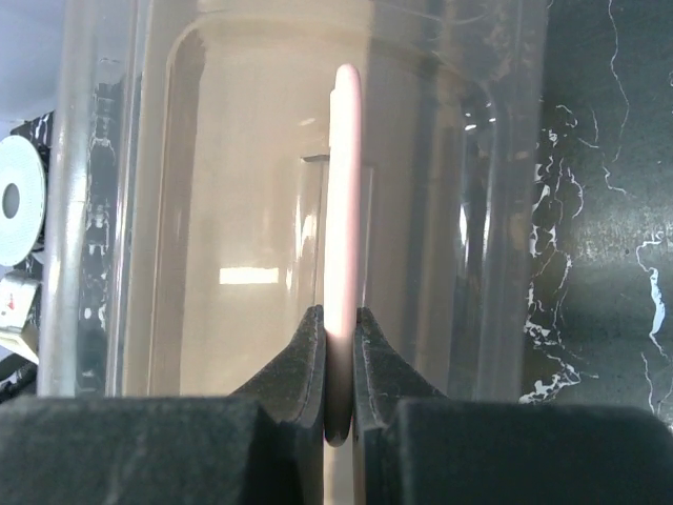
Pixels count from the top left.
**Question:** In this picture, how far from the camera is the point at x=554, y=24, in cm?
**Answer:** approximately 37.0 centimeters

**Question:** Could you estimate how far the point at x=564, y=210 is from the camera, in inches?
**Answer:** approximately 14.3 inches

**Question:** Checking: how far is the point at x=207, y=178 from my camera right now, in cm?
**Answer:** approximately 19.6 centimeters

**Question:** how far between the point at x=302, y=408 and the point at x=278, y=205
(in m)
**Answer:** approximately 0.138 meters

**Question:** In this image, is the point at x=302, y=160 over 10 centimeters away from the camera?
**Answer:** yes

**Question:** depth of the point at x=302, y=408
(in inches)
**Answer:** approximately 2.8 inches

